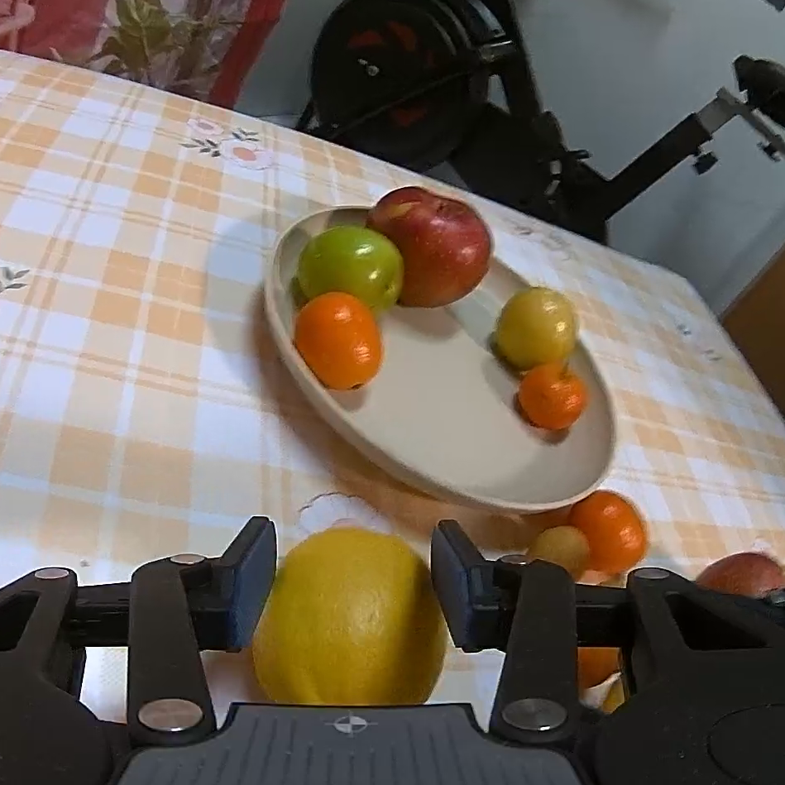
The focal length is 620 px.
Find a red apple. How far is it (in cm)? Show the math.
Pixel: (445, 242)
Endpoints: (411, 186), (458, 298)
Apparent span = sqrt((458 - 411)**2 + (298 - 186)**2) = 121 px
Physical span ~ 6.3 cm
Depth = focal length * physical span / apparent span = 620 * 6.3 / 121 = 32.3 cm
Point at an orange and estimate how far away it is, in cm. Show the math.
Pixel: (339, 343)
Endpoints: (314, 298), (366, 382)
Apparent span = sqrt((366 - 314)**2 + (382 - 298)**2) = 99 px
Physical span ~ 4.1 cm
Depth = focal length * physical span / apparent span = 620 * 4.1 / 99 = 25.7 cm
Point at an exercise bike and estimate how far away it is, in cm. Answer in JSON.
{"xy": [404, 63], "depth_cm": 125.0}
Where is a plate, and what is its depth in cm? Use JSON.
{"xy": [440, 421], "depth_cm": 28.4}
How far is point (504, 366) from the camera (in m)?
0.334
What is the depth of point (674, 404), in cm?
41.3
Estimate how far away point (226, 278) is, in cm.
29.2
